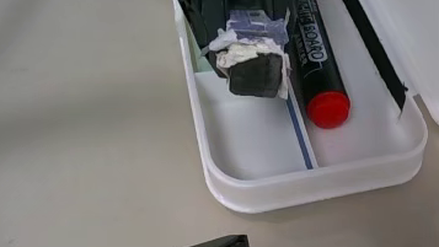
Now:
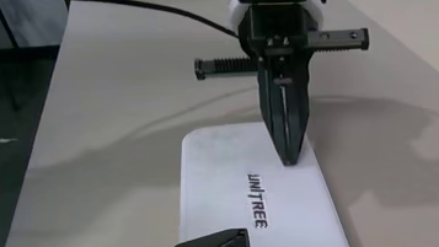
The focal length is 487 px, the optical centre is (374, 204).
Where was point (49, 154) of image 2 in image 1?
out of view
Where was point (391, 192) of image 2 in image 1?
hidden
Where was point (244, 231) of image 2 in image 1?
on the gripper
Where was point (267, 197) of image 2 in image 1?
out of view
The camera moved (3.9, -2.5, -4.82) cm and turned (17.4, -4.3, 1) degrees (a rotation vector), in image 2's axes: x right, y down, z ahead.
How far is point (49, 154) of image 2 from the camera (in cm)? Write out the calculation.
Same point in image 1: out of view, so can't triangulate
Depth ≈ 37.4 cm
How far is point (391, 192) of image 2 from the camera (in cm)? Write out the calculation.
Same point in image 1: hidden, so can't triangulate
Depth ≈ 34.8 cm
